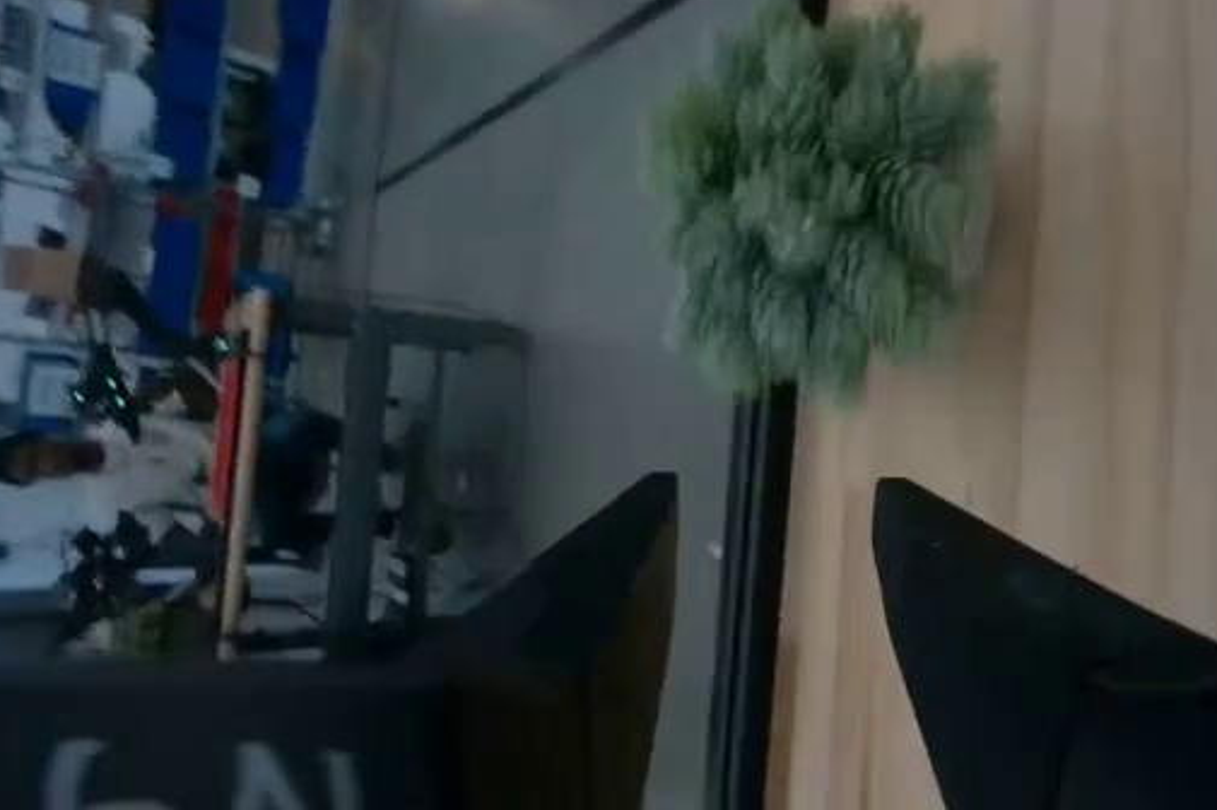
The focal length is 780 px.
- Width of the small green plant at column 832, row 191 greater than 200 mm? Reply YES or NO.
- NO.
